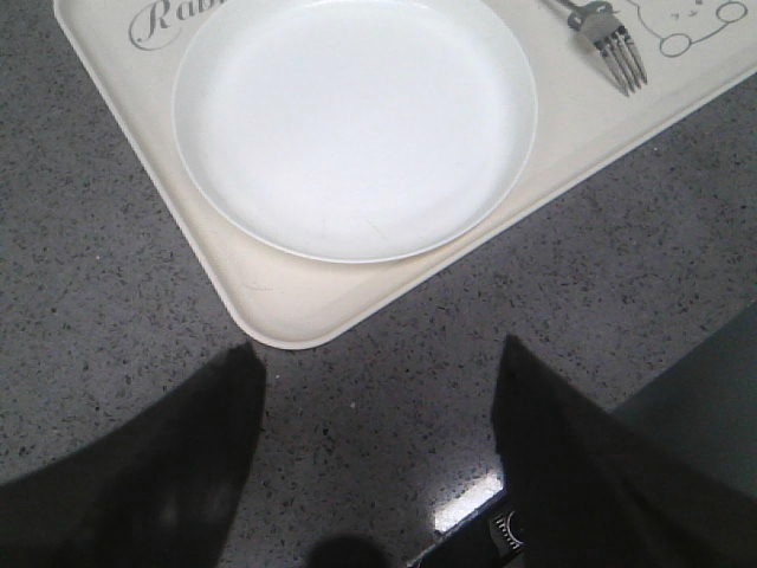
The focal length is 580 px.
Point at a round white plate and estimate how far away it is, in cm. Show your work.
Position in the image: (353, 130)
Endpoints: (175, 131), (534, 131)
Size in the image = 534 - 175 = 359 px
Physical size ~ 18.1 cm
Distance from the camera = focal length * physical size / size in the image = 580 * 18.1 / 359 = 29.2 cm
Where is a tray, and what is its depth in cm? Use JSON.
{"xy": [292, 302], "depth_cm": 27.5}
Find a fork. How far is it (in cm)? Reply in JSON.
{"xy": [595, 20], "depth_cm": 32.7}
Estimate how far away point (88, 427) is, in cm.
25.3
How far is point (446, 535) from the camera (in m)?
0.24
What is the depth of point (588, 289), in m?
0.28
